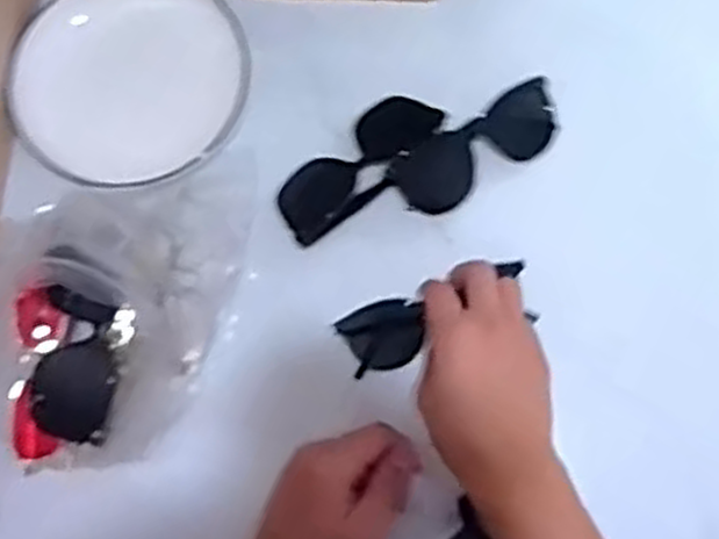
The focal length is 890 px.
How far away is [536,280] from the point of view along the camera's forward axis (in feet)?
2.219

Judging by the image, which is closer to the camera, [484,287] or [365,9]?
[484,287]

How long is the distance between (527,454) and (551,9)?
1.224 feet

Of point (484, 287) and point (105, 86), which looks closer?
point (484, 287)

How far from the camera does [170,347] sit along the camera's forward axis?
67.0cm

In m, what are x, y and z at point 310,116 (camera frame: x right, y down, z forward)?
(-0.037, -0.119, 0.689)

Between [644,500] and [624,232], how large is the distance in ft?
0.624

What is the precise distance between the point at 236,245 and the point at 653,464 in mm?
341

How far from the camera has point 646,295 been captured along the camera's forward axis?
25.81 inches

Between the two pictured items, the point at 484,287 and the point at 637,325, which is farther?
the point at 637,325

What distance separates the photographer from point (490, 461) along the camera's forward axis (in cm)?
51.7

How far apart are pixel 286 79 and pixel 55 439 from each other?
0.297 metres

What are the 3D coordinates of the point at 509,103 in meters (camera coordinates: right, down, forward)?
(0.115, -0.127, 0.667)

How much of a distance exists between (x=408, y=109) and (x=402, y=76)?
0.034 m

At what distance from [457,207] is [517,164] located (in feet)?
0.193

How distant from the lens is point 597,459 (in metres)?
0.658

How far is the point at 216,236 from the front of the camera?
67.8 cm

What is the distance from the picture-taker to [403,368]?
650mm

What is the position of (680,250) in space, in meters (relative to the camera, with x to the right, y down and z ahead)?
(0.241, -0.014, 0.650)

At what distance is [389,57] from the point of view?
700 millimetres

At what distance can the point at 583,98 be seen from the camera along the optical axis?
0.684m
